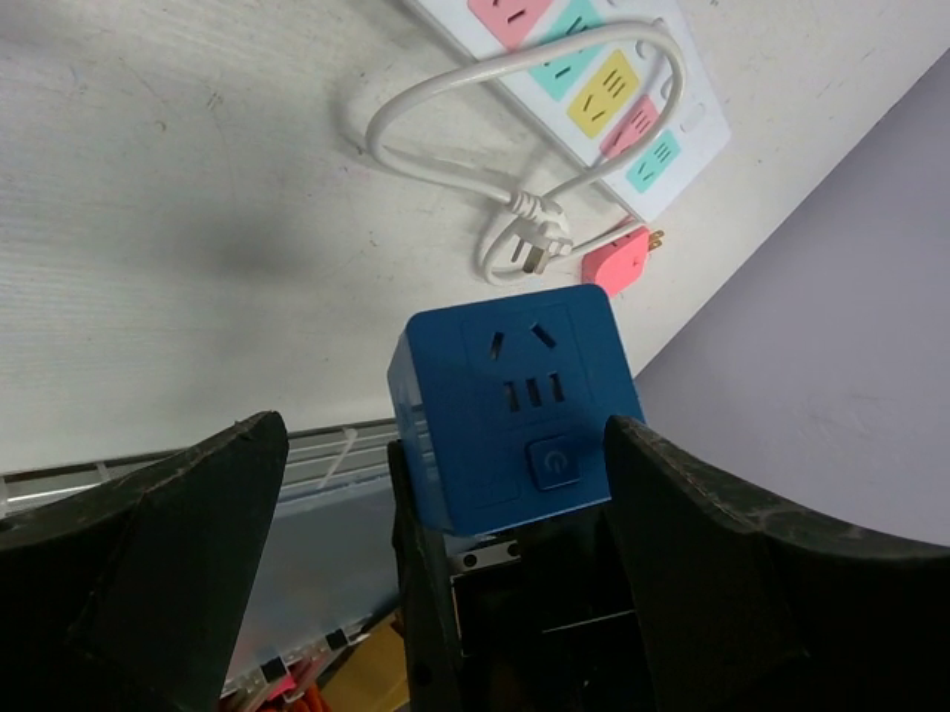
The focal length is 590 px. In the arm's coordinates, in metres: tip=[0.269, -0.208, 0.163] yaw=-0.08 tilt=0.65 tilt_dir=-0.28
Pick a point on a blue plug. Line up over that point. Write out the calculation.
Blue plug: at (506, 386)
Spot straight below the gripper: (443, 427)
Offset right in the picture ≈ 0.020 m
Offset up in the picture ≈ 0.003 m
Picture right, in the arm's axes = (cos(yaw), sin(yaw)) = (cos(-0.08), sin(-0.08)) = (0.997, -0.080)
Picture up, in the arm's axes = (-sin(yaw), cos(yaw)) = (0.080, 0.997)
Move = offset right · picture right + offset up · picture up = 0.020 · (0.997, -0.080) + 0.003 · (0.080, 0.997) = (0.020, 0.001) m
New position = tip + move = (0.269, -0.208) + (0.020, 0.001) = (0.289, -0.207) m
Distance to move = √(0.020² + 0.001²) = 0.02002 m
Lined up already (within 0.02 m)? 0.02002 ≥ 0.02, so no
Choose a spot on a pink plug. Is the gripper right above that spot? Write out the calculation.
Pink plug: at (615, 266)
Spot straight below the gripper: (443, 427)
Offset right in the picture ≈ 0.241 m
Offset up in the picture ≈ -0.209 m, after correcting for the viewing angle (in raw pixels, the point is above the landing spot)
Picture right, in the arm's axes = (cos(yaw), sin(yaw)) = (cos(-0.08), sin(-0.08)) = (0.997, -0.080)
Picture up, in the arm's axes = (-sin(yaw), cos(yaw)) = (0.080, 0.997)
Move = offset right · picture right + offset up · picture up = 0.241 · (0.997, -0.080) + (-0.209) · (0.080, 0.997) = (0.224, -0.228) m
New position = tip + move = (0.269, -0.208) + (0.224, -0.228) = (0.493, -0.436) m
Distance to move = √(0.224² + (-0.228)²) = 0.320 m
Lined up (within 0.02 m)? 0.320 ≥ 0.02, so no
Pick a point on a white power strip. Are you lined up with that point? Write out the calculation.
White power strip: at (595, 100)
Spot straight below the gripper: (443, 427)
Offset right in the picture ≈ 0.161 m
Offset up in the picture ≈ -0.028 m, after correcting for the viewing angle (in raw pixels, the point is above the landing spot)
Picture right, in the arm's axes = (cos(yaw), sin(yaw)) = (cos(-0.08), sin(-0.08)) = (0.997, -0.080)
Picture up, in the arm's axes = (-sin(yaw), cos(yaw)) = (0.080, 0.997)
Move = offset right · picture right + offset up · picture up = 0.161 · (0.997, -0.080) + (-0.028) · (0.080, 0.997) = (0.158, -0.041) m
New position = tip + move = (0.269, -0.208) + (0.158, -0.041) = (0.427, -0.249) m
Distance to move = √(0.158² + (-0.041)²) = 0.163 m
Lined up (within 0.02 m)? 0.163 ≥ 0.02, so no
